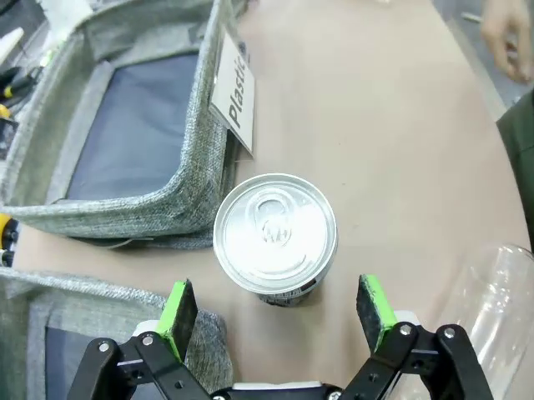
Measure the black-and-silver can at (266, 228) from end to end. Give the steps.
Actual size ≈ 5.5 cm
Endpoints: (224, 200), (328, 269)
Apparent size = √((328 - 224)² + (269 - 200)²) = 125 px
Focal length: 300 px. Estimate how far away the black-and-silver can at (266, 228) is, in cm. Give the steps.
Distance = focal length × actual size / apparent size = 300 × 5.5 / 125 = 13.2 cm
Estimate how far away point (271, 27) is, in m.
0.389
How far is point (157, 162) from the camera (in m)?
0.296
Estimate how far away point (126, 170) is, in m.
0.297
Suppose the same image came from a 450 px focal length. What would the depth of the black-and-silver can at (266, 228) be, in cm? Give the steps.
Distance = focal length × actual size / apparent size = 450 × 5.5 / 125 = 19.8 cm
